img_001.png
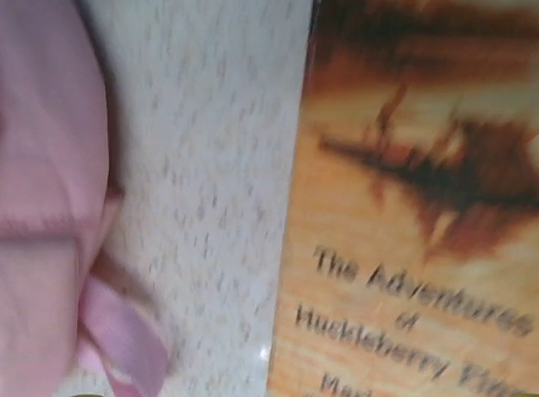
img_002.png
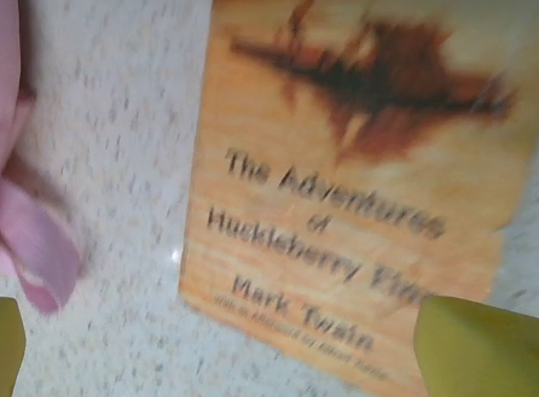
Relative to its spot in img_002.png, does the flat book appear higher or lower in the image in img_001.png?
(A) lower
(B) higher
A
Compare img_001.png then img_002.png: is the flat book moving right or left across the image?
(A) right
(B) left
B
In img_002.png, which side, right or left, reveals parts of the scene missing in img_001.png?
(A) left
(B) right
B
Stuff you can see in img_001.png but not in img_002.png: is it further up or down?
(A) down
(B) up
B
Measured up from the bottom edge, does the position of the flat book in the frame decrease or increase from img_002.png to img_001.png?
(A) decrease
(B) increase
A
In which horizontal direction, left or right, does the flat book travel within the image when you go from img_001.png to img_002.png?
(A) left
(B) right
A
